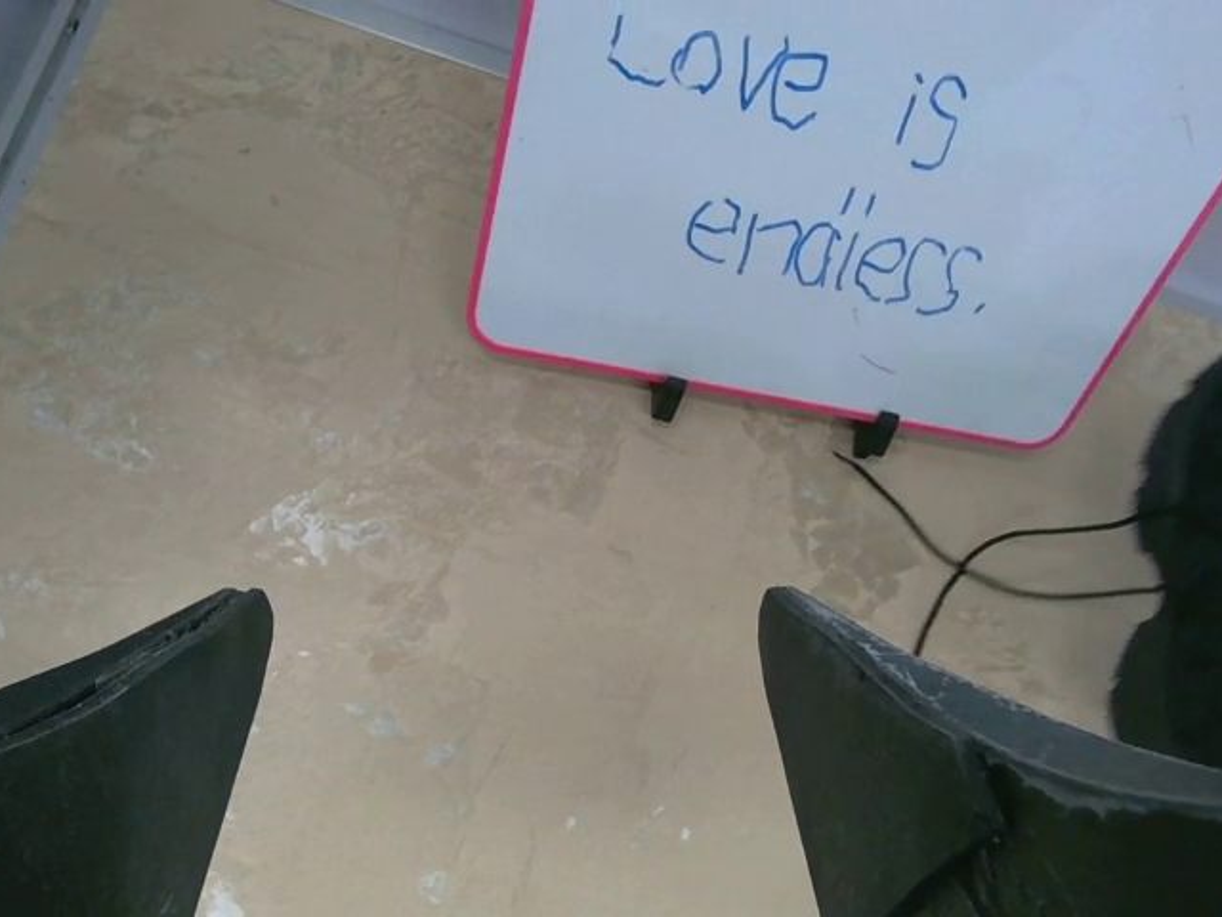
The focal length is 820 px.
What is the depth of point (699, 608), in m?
0.525
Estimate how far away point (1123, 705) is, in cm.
45.7
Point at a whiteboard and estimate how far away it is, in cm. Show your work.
Location: (879, 172)
Edge pixels: (484, 223), (1203, 223)
Apparent span = 1203 − 484 = 719 px
True span ≈ 42.6 cm
Depth = focal length × true span / apparent span = 820 × 42.6 / 719 = 48.6 cm
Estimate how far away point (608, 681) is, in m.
0.502
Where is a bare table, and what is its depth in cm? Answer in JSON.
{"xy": [306, 383], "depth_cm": 50.4}
